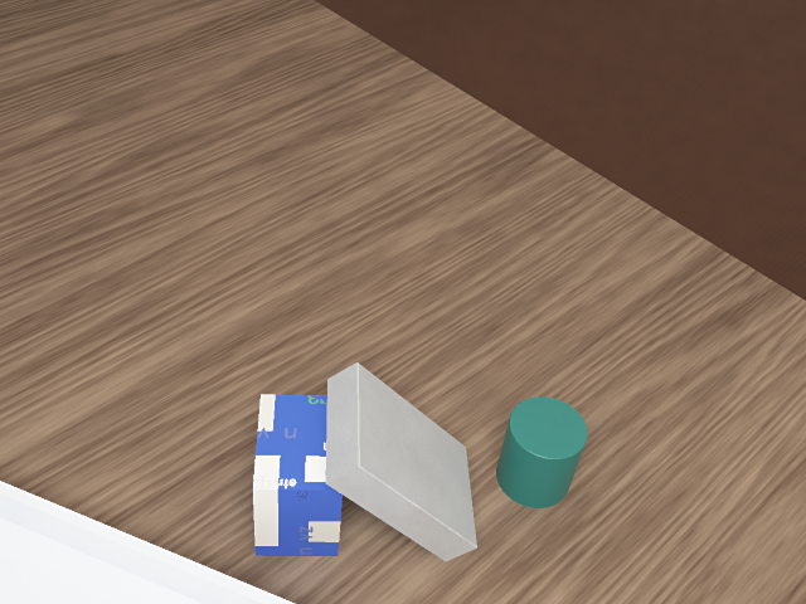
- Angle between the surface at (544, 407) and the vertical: 90 degrees
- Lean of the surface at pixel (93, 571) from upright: 90 degrees
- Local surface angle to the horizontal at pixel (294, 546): 90 degrees
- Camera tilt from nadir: 46 degrees
